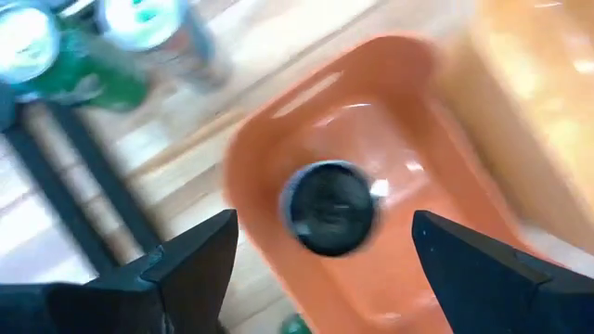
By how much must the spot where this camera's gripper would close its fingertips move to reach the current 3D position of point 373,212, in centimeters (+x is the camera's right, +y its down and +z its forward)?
(3.2, 0.5, 6.1)

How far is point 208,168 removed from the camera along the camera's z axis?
32.7cm

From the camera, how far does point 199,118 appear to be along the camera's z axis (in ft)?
1.06

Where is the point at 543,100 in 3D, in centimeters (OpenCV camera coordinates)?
(25.8, -7.4, 31.5)

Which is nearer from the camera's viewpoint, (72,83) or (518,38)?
(72,83)

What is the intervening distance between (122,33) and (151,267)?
0.19m

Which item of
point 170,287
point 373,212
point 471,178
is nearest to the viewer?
point 170,287

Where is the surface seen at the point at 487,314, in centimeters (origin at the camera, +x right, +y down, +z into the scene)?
(4.5, 3.4, 7.1)

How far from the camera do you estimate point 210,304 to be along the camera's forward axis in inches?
3.21

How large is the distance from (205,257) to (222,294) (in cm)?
2.2

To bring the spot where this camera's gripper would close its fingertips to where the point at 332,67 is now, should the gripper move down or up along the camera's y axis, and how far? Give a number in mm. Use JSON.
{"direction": "up", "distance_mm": 92}

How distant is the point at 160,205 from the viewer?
1.082 ft

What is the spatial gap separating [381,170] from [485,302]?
257 mm

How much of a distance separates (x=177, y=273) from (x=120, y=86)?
267 millimetres

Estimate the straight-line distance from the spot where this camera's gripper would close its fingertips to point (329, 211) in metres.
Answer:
0.06

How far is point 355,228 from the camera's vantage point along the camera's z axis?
0.559 ft

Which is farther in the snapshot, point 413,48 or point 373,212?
point 413,48

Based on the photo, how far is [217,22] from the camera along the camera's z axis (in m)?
0.32

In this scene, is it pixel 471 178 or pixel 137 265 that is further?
pixel 471 178

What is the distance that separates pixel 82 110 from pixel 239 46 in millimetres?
186

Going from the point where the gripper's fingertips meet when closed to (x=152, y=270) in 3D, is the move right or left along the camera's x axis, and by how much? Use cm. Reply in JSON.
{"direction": "left", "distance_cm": 4.1}

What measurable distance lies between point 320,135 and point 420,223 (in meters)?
0.23

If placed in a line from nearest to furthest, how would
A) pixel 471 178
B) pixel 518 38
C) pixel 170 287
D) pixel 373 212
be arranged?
pixel 170 287
pixel 373 212
pixel 471 178
pixel 518 38

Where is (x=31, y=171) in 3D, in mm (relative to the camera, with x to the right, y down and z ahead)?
(-280, 1, 310)

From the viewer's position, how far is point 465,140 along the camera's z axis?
32.2 centimetres

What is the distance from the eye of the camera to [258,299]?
33.3 centimetres

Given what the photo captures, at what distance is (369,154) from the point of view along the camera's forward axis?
322 millimetres
